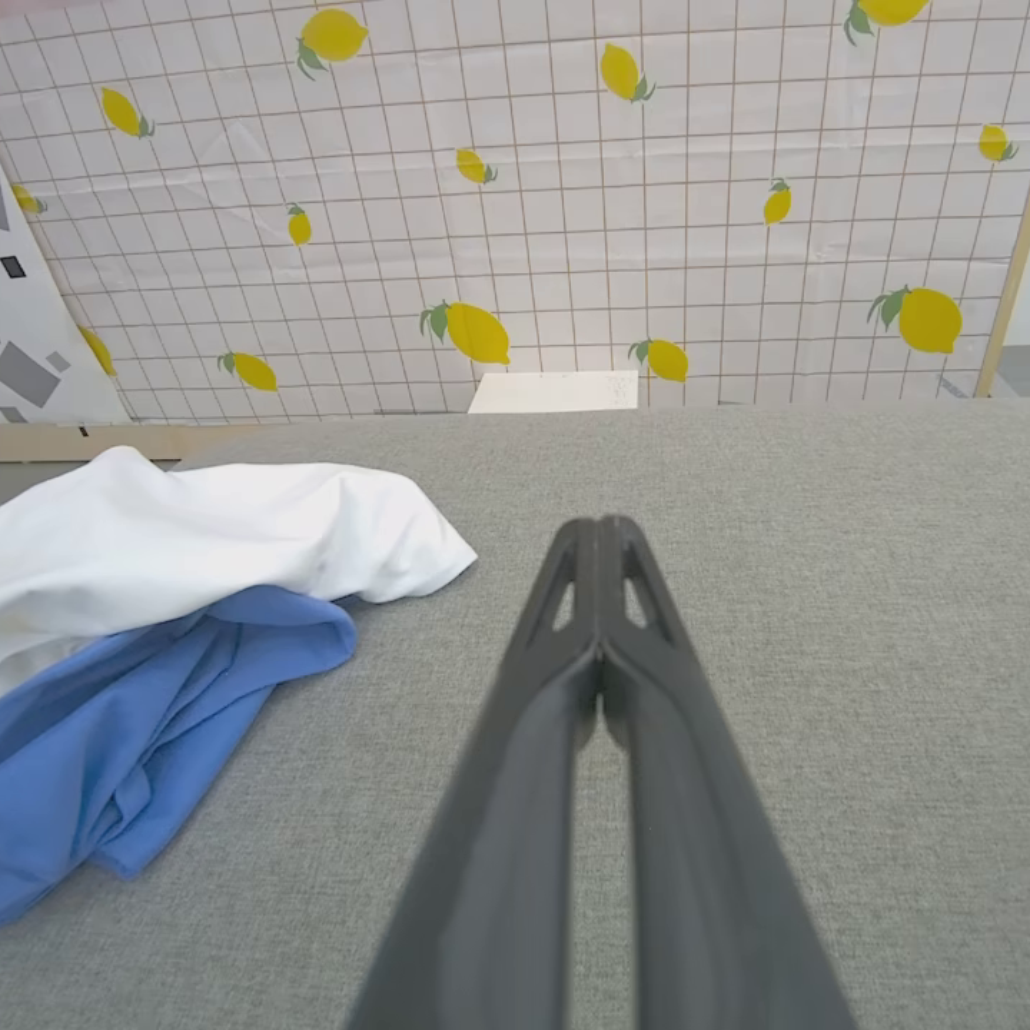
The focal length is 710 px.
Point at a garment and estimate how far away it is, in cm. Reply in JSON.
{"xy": [67, 781], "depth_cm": 20.8}
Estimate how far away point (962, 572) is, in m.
0.296
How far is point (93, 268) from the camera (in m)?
0.916
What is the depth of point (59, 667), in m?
0.215
